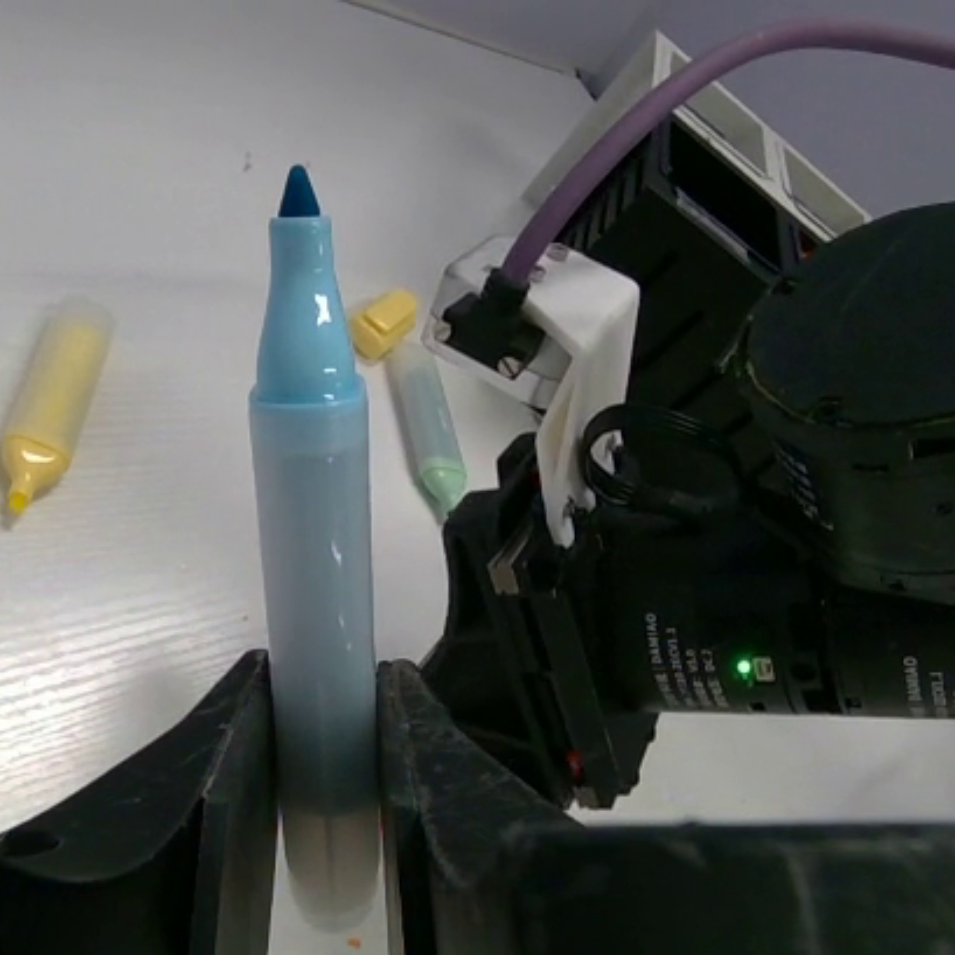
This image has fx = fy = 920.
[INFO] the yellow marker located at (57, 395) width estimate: 2 cm.
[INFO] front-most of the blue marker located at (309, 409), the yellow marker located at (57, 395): The blue marker.
